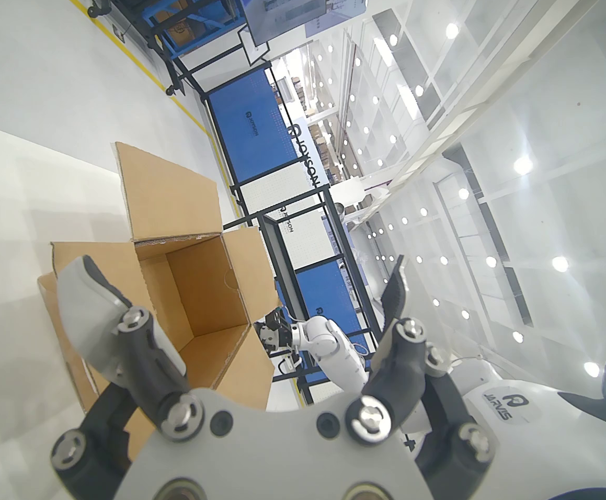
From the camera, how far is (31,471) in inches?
7.76

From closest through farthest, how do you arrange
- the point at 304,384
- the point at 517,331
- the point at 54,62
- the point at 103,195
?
the point at 103,195 → the point at 54,62 → the point at 304,384 → the point at 517,331

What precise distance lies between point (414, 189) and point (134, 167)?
6.41 metres

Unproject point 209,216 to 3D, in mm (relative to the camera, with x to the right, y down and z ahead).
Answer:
(-192, -70, 498)

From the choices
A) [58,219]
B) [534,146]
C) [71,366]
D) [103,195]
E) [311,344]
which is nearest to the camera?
[71,366]

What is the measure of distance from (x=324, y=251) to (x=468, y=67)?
359.2cm

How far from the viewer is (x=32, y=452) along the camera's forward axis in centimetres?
20.6

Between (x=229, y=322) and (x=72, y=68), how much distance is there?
5.777 feet

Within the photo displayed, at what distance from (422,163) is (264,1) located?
4.33 m

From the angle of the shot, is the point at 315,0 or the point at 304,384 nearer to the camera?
the point at 315,0

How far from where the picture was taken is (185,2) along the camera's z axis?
2097 millimetres

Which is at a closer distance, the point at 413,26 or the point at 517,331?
the point at 413,26

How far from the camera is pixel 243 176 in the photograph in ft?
10.88

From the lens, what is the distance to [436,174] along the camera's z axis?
17.483ft

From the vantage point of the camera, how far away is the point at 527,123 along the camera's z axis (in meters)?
3.76

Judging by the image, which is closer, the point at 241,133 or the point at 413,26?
the point at 241,133

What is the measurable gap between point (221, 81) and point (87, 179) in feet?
12.02

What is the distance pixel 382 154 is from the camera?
18.738 feet

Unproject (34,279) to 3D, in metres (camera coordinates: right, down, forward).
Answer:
(-0.350, 0.039, 0.276)

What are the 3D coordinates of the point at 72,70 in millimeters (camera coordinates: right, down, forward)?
(-1291, -1016, 1177)

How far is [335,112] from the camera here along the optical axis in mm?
5656

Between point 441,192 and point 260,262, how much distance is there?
5690 millimetres

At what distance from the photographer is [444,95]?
168.02 inches
